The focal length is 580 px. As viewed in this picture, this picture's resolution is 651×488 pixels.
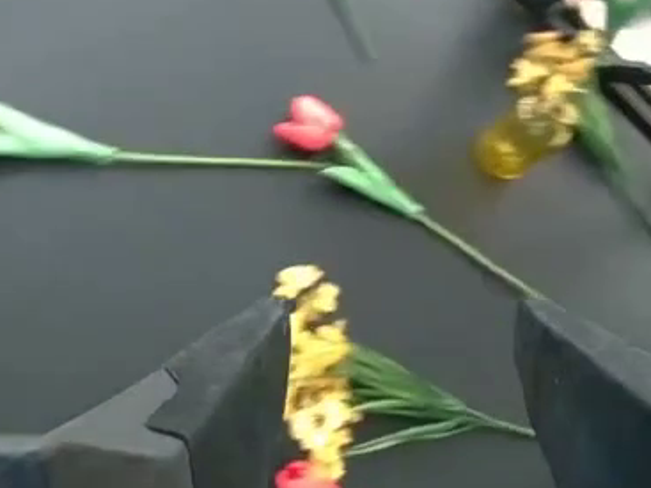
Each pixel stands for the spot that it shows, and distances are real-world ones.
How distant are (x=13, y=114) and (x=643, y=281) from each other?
64.5 cm

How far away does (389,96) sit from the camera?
0.582 metres

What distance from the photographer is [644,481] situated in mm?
66

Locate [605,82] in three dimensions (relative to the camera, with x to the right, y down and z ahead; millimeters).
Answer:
(376, -217, 743)

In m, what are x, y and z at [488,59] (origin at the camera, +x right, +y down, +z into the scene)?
(0.196, -0.221, 0.673)

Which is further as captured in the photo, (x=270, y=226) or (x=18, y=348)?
(x=270, y=226)

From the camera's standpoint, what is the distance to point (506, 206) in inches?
23.42

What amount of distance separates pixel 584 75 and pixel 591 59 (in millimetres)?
37

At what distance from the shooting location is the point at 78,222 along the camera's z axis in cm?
41.2

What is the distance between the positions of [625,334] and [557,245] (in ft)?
0.391

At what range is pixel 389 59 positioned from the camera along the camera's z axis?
601mm

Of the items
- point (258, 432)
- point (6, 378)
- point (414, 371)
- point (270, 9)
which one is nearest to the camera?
point (258, 432)

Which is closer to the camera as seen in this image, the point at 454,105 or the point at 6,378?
the point at 6,378

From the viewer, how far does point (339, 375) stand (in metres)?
0.429

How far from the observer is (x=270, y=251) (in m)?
0.465

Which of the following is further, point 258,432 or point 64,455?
point 258,432

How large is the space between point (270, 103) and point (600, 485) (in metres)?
0.476

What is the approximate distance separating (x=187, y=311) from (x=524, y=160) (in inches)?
14.19

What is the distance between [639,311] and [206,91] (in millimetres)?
515

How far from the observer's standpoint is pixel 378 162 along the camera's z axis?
0.545 meters

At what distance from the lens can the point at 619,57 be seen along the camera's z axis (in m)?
0.748

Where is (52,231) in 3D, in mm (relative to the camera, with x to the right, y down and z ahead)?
(-186, -9, 402)

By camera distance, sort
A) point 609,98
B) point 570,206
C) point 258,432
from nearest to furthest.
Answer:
1. point 258,432
2. point 570,206
3. point 609,98
